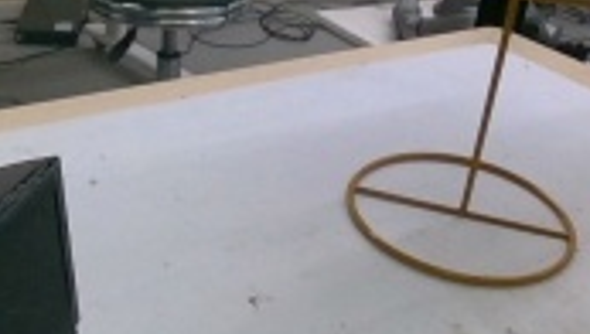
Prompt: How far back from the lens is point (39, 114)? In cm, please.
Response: 58.6 centimeters

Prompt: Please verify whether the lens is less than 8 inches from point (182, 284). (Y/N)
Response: N

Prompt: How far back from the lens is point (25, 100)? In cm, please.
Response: 203.0 centimeters

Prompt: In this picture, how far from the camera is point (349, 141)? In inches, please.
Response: 23.5 inches

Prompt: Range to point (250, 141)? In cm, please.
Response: 58.0 centimeters

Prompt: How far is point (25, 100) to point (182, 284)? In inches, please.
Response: 69.0 inches

